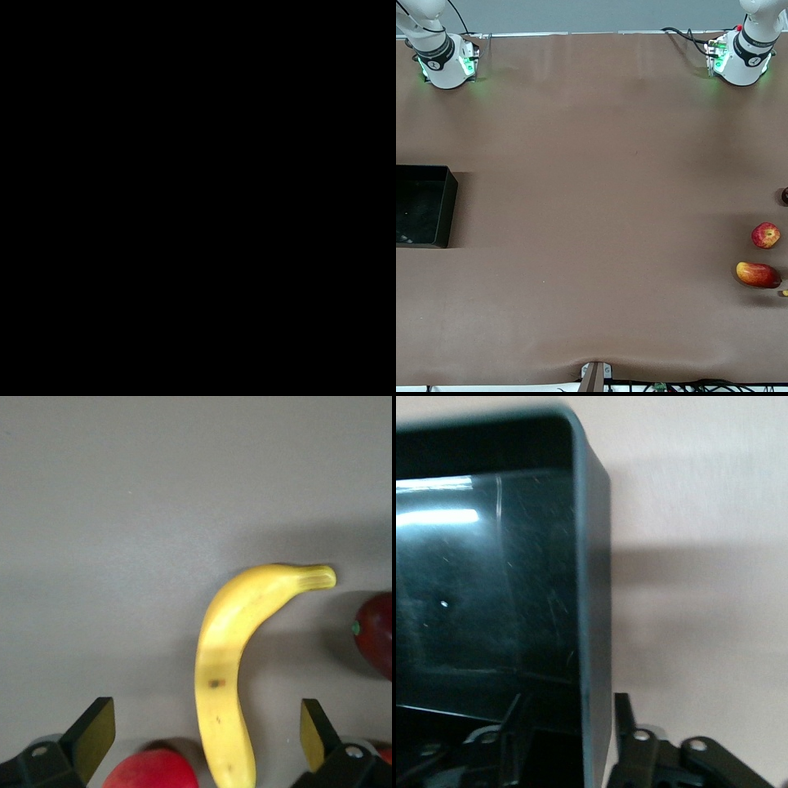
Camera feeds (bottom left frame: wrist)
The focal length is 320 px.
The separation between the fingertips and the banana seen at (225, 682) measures 56 mm.
